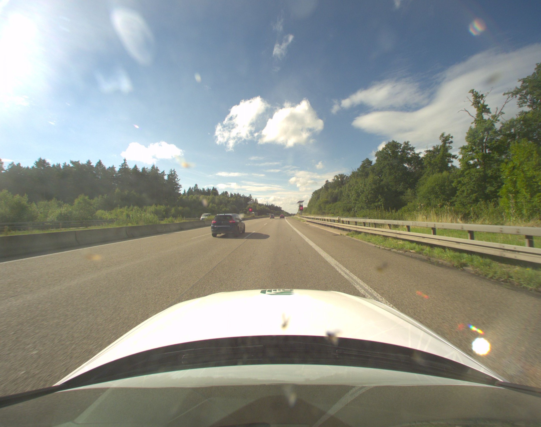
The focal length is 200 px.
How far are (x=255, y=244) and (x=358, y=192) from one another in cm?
5592

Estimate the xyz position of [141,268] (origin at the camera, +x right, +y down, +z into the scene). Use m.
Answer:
(-3.90, 1.62, 5.93)

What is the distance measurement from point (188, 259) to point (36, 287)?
3.44 meters

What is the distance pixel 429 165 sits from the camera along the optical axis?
5493cm

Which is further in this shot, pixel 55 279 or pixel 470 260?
pixel 470 260

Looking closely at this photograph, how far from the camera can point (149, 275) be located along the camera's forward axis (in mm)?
5193

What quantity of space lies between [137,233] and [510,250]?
19148mm

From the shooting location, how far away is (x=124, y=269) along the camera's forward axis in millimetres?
5929

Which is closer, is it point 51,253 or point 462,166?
point 51,253

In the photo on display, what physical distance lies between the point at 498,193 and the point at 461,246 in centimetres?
1053

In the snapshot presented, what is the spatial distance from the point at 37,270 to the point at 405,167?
8631 centimetres

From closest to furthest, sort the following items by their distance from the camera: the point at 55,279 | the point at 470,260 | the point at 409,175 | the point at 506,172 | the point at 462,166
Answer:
1. the point at 55,279
2. the point at 470,260
3. the point at 506,172
4. the point at 462,166
5. the point at 409,175

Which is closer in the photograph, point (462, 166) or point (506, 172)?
point (506, 172)

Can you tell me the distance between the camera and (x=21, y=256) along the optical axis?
27.0ft

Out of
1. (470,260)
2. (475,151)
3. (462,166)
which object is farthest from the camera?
(462,166)

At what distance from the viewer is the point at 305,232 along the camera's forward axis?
17407 millimetres

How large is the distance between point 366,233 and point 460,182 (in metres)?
41.4

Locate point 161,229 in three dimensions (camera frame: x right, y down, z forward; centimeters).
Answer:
(-1036, 151, 1852)

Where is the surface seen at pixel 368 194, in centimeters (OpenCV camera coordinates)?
(2525, -484, 5437)

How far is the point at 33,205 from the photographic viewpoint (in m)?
29.5

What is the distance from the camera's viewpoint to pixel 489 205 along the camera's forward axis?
47.8 feet

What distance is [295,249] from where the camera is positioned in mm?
8997

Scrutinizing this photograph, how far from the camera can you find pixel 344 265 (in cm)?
594
